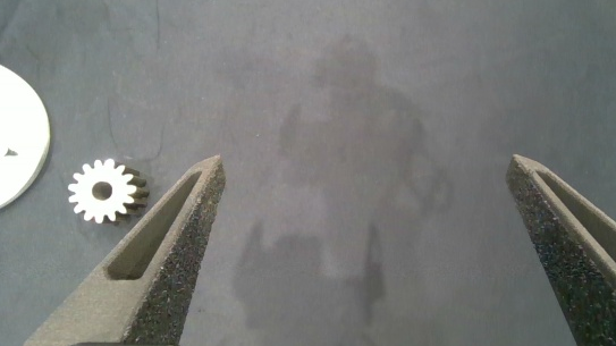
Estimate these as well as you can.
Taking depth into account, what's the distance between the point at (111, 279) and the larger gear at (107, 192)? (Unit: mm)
Around 269 millimetres.
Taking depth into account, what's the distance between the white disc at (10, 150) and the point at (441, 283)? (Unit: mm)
Around 391 millimetres.
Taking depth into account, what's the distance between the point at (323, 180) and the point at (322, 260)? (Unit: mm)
Around 72 millimetres.
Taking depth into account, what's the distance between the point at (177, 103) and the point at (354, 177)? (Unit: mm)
Around 175 millimetres.
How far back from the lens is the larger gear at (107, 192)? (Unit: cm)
Around 31.7 centimetres.
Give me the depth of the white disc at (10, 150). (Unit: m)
Around 0.322 metres.
